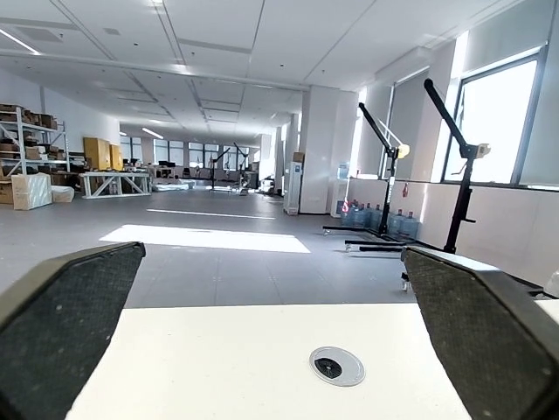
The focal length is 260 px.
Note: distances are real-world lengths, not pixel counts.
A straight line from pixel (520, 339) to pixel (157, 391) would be 28 centimeters long.
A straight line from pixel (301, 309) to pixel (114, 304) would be 35 centimeters long.
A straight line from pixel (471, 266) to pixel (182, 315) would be 36 centimeters long.
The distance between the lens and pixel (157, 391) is 24 centimeters.
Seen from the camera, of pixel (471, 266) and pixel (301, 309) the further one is pixel (301, 309).
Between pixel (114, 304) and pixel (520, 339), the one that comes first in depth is pixel (520, 339).
